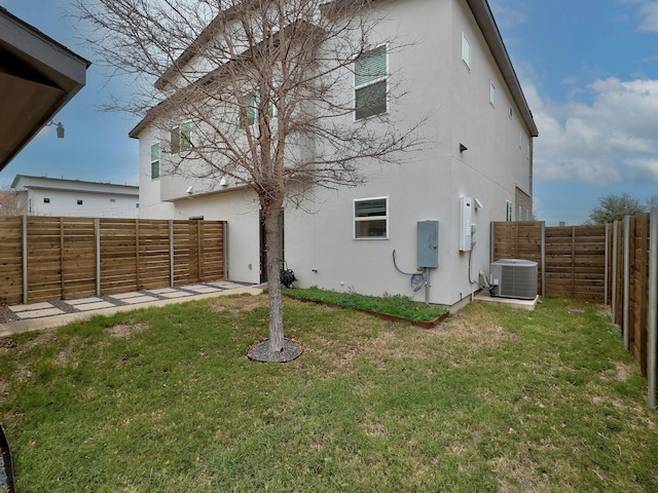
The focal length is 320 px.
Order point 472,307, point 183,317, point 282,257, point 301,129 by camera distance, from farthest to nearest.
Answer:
point 282,257 → point 472,307 → point 183,317 → point 301,129

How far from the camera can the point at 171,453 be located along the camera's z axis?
2545mm

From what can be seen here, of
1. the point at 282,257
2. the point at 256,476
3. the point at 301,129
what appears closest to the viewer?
the point at 256,476

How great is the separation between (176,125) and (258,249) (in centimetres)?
569

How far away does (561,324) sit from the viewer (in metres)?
6.06

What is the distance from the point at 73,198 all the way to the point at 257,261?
91.6 ft

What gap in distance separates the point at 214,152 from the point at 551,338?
6.16 meters

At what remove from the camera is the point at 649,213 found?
11.8 ft

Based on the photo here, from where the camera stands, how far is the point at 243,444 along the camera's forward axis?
2.64 meters

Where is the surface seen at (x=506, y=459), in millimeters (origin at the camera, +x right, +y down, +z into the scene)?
(1381, 1662, 2477)

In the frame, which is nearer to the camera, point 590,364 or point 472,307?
point 590,364

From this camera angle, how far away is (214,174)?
482cm

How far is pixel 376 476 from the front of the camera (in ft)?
7.57

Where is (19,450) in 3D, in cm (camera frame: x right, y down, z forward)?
(-254, 167, 260)

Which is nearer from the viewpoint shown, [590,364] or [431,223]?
[590,364]

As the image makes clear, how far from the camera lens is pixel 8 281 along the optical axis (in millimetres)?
6992

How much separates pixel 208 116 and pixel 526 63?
557 inches

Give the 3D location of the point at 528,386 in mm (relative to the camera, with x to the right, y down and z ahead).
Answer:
(2292, 1609, 3645)

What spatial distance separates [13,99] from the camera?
9.05 feet

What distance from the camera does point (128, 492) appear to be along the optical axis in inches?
85.7

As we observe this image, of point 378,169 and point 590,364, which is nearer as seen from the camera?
point 590,364

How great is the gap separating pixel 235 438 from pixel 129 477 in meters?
0.78

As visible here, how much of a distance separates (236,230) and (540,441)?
31.9 feet
